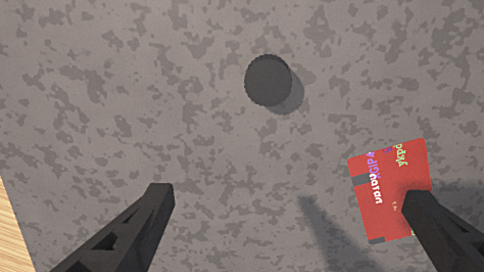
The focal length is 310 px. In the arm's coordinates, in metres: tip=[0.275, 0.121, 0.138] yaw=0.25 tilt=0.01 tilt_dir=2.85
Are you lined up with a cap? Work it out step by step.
Cap: at (268, 81)
Going straight down, the gripper lands at: (279, 99)
Offset right in the image ≈ -0.007 m
Offset up in the image ≈ 0.016 m
Image right, in the arm's axes = (cos(yaw), sin(yaw)) = (cos(0.25), sin(0.25)) = (0.969, 0.247)
Image up, in the arm's axes = (-sin(yaw), cos(yaw)) = (-0.247, 0.969)
Move = offset right × image right + offset up × image up = -0.007 × (0.969, 0.247) + 0.016 × (-0.247, 0.969) = (-0.011, 0.014) m
Target = tip + move = (0.275, 0.121) + (-0.011, 0.014) = (0.264, 0.135) m
Length of the move = √((-0.011)² + 0.014²) = 0.018 m
Lined up (within 0.02 m)? 0.018 < 0.02, so yes
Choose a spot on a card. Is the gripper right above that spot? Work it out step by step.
Card: at (388, 187)
Going straight down, the gripper lands at: (279, 99)
Offset right in the image ≈ 0.084 m
Offset up in the image ≈ -0.066 m
Image right, in the arm's axes = (cos(yaw), sin(yaw)) = (cos(0.25), sin(0.25)) = (0.969, 0.247)
Image up, in the arm's axes = (-sin(yaw), cos(yaw)) = (-0.247, 0.969)
Move = offset right × image right + offset up × image up = 0.084 × (0.969, 0.247) + (-0.066) × (-0.247, 0.969) = (0.098, -0.043) m
Target = tip + move = (0.275, 0.121) + (0.098, -0.043) = (0.373, 0.078) m
Length of the move = √(0.098² + (-0.043)²) = 0.107 m
Lined up (within 0.02 m)? 0.107 ≥ 0.02, so no
